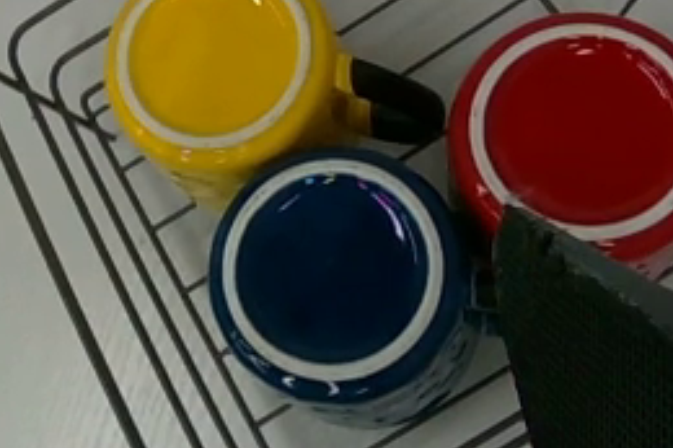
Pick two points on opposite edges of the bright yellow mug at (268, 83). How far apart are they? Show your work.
Actual size ≈ 7.7 cm
Edge pixels: (181, 185), (327, 17)
Size in the image = √((327 − 181)² + (185 − 17)²) = 223 px
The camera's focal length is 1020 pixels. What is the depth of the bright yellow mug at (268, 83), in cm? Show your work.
Depth = focal length × actual size ÷ size in the image = 1020 × 7.7 ÷ 223 = 35.2 cm
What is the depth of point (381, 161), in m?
0.324
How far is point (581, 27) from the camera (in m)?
0.321
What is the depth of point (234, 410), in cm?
41.5
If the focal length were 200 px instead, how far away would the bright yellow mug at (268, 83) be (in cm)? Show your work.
Depth = focal length × actual size ÷ size in the image = 200 × 7.7 ÷ 223 = 6.9 cm
